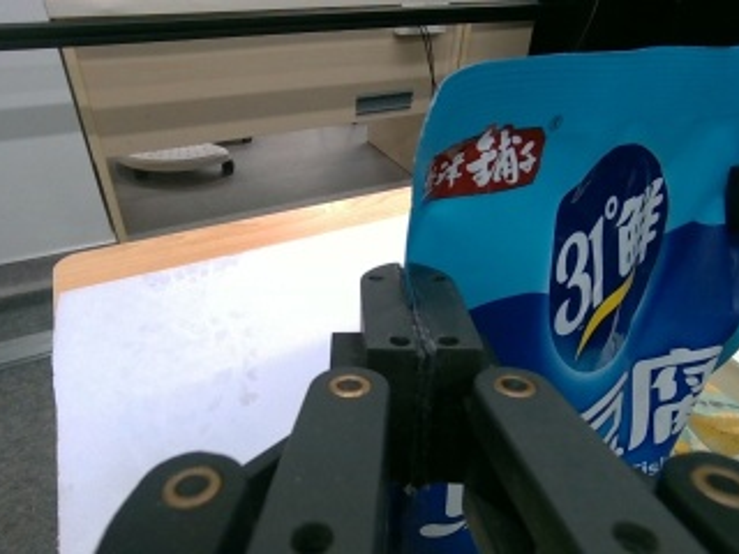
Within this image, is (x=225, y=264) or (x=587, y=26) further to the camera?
(x=587, y=26)

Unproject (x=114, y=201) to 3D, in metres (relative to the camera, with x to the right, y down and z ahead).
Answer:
(-0.727, -0.214, 1.396)

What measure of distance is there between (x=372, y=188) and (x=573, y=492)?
1945mm

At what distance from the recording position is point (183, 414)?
1.090ft

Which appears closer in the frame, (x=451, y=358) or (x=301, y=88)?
(x=451, y=358)

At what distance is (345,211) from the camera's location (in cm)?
60.4

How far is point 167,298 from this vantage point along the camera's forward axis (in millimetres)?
428

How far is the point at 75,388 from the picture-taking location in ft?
1.129

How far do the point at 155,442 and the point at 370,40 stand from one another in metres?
1.471

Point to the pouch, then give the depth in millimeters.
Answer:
(613, 252), 154 millimeters

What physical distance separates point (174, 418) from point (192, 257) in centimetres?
21.5

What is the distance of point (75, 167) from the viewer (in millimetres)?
1287

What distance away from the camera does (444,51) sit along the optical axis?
164.9cm

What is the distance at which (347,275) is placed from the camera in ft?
1.544

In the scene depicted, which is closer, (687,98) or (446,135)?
(446,135)

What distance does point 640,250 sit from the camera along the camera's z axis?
160 mm

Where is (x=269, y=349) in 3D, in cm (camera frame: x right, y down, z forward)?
(-7.8, 5.6, 38.6)

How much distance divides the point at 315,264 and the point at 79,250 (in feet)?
3.993
